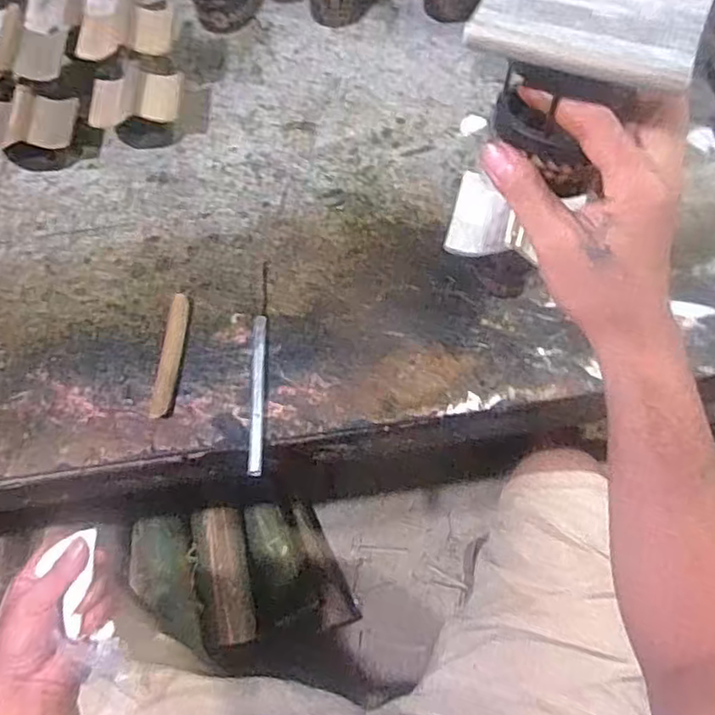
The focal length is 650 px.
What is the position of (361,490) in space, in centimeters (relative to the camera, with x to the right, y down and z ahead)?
(0.7, 23.2, 114.4)

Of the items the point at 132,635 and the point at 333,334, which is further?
the point at 333,334

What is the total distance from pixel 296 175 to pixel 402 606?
0.706m

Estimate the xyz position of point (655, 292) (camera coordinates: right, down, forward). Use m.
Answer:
(0.159, -0.035, 0.350)

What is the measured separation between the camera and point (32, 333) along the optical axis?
69.0 centimetres

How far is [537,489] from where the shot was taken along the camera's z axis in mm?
651

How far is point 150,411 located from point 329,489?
53.6cm

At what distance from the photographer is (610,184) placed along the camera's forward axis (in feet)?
1.084

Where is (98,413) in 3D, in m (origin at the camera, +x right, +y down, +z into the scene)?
(-0.256, 0.055, 0.646)

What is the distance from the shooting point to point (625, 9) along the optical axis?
0.297 meters

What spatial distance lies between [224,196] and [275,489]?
51.1 centimetres

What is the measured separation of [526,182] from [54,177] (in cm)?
63.6

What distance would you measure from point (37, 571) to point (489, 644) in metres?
0.393

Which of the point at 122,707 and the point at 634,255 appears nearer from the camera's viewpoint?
the point at 634,255

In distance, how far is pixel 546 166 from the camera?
35.0cm

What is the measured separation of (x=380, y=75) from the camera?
85.4 centimetres

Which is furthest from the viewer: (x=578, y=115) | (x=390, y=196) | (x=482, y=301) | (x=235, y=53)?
(x=235, y=53)

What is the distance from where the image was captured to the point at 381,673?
3.391ft

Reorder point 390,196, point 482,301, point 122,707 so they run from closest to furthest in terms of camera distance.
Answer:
point 122,707
point 482,301
point 390,196

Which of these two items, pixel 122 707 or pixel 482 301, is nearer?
pixel 122 707

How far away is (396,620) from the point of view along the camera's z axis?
1.066m

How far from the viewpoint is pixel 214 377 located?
0.662 metres

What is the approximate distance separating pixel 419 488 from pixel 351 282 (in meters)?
0.555
